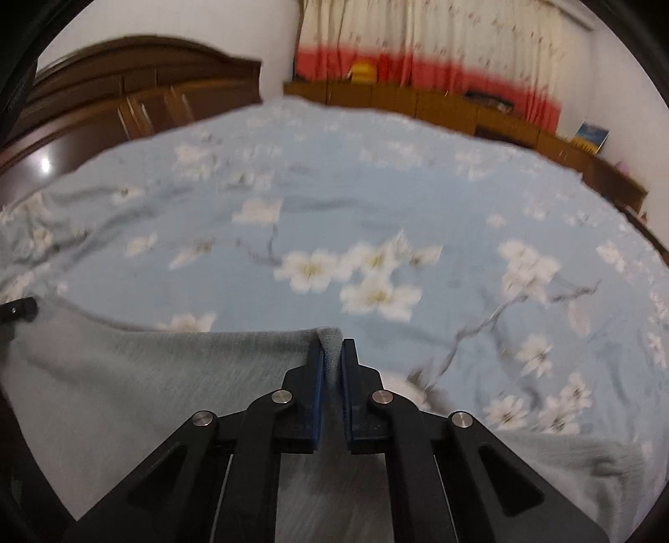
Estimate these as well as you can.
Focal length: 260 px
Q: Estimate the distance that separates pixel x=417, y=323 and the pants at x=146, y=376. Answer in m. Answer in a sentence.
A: It comes to 0.200 meters.
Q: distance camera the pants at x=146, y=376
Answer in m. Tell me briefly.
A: About 0.123 meters from the camera.
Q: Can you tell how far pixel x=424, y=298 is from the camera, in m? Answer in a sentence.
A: It's 0.222 meters away.
